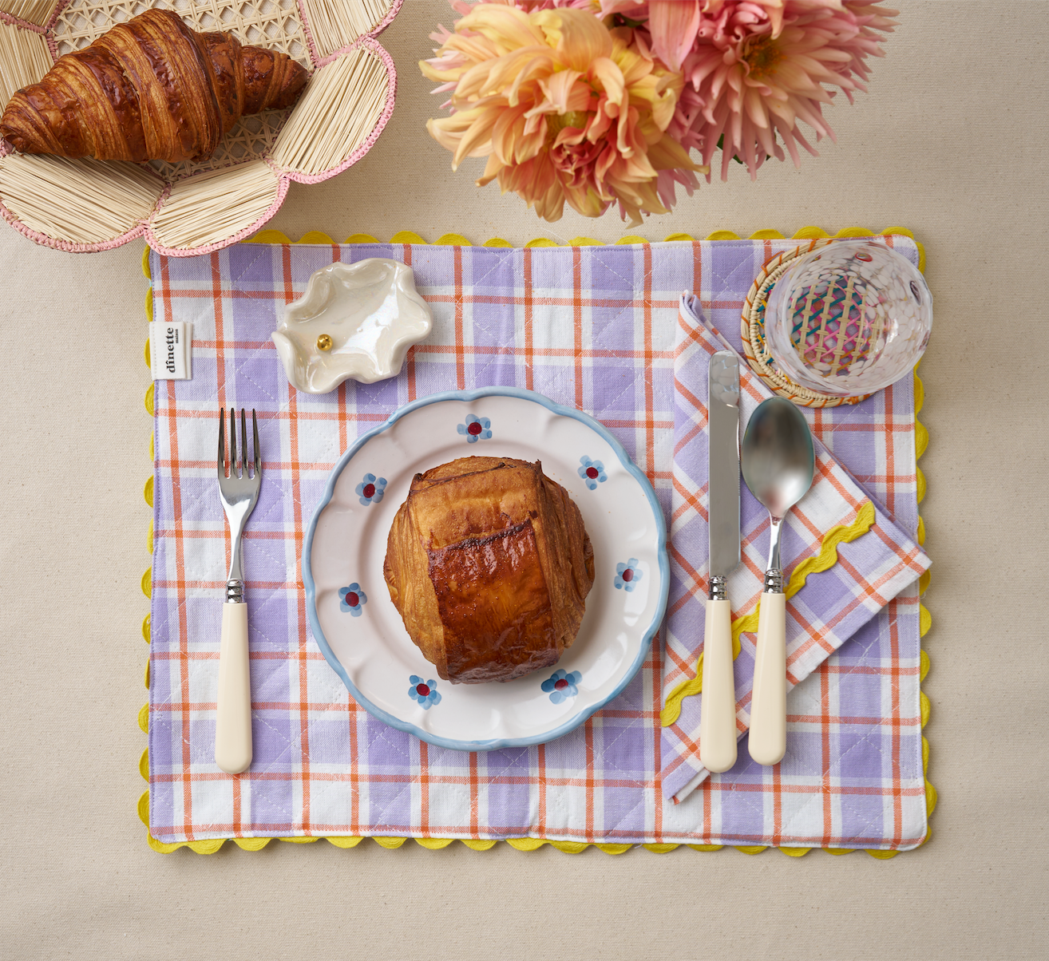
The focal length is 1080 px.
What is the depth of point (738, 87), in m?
0.411
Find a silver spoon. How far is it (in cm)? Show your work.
Location: (777, 494)
Edge pixels: (768, 761), (777, 397)
Apparent span = √((777 − 768)² + (761 − 397)²) = 364 px
Actual span ≈ 20.3 cm
Distance from the camera = focal length × actual span / apparent span = 1080 × 20.3 / 364 = 60.2 cm
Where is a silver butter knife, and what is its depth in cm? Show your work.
Location: (722, 567)
Edge pixels: (715, 773), (725, 350)
Apparent span = √((725 − 715)² + (773 − 350)²) = 423 px
Actual span ≈ 23.6 cm
Distance from the camera = focal length × actual span / apparent span = 1080 × 23.6 / 423 = 60.3 cm
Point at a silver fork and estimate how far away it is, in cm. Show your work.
Location: (234, 606)
Edge pixels: (231, 773), (240, 410)
Apparent span = √((240 − 231)² + (773 − 410)²) = 363 px
Actual span ≈ 20.6 cm
Distance from the camera = focal length × actual span / apparent span = 1080 × 20.6 / 363 = 61.3 cm
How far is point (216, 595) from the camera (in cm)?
62.6
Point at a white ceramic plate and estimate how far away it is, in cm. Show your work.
Location: (381, 626)
Edge pixels: (314, 630), (658, 507)
Apparent span = √((658 − 314)² + (630 − 507)²) = 365 px
Actual span ≈ 20.5 cm
Distance from the camera = focal length × actual span / apparent span = 1080 × 20.5 / 365 = 60.7 cm
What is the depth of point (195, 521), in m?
0.624
